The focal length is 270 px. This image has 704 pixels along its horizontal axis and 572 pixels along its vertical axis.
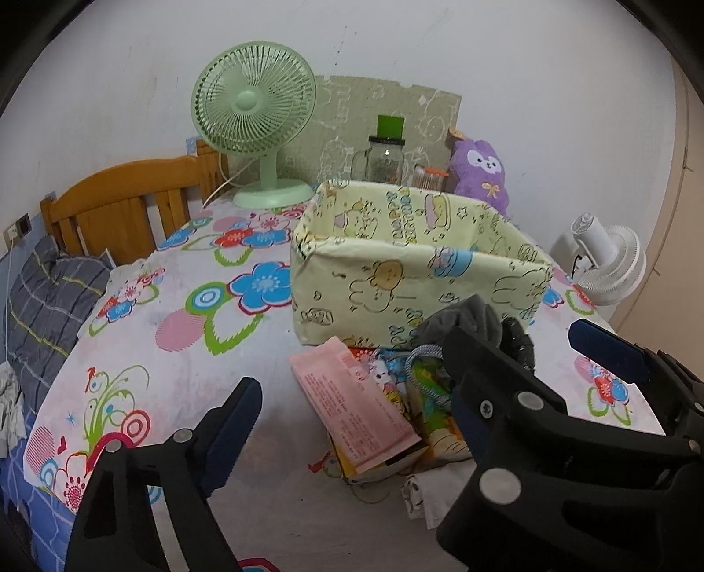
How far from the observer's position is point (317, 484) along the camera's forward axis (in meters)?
0.137

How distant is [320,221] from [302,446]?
18.3cm

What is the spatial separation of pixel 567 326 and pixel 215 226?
0.554 metres

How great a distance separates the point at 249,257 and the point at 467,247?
278mm

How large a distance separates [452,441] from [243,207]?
515mm

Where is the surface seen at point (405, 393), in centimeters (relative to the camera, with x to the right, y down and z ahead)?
(3.7, 6.4, 19.3)

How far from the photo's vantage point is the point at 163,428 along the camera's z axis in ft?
0.480

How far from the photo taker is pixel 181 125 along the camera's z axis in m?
0.473

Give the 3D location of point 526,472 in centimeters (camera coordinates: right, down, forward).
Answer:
(3.1, 3.0, 3.5)

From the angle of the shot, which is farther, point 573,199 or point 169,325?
point 573,199

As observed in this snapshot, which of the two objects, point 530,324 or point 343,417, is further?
point 530,324

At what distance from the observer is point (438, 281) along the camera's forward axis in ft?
0.572

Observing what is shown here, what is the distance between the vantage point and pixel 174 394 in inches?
6.70

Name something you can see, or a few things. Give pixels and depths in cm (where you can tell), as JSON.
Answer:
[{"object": "pink packet", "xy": [352, 404], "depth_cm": 14.8}, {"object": "yellow cartoon-print fabric box", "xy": [418, 273], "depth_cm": 16.9}, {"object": "grey drawstring pouch", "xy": [462, 320]}]

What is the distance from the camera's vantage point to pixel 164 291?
26.4 cm

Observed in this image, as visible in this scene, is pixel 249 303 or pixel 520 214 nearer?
pixel 249 303

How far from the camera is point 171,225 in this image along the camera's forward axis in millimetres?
625

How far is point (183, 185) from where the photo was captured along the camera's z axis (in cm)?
55.4
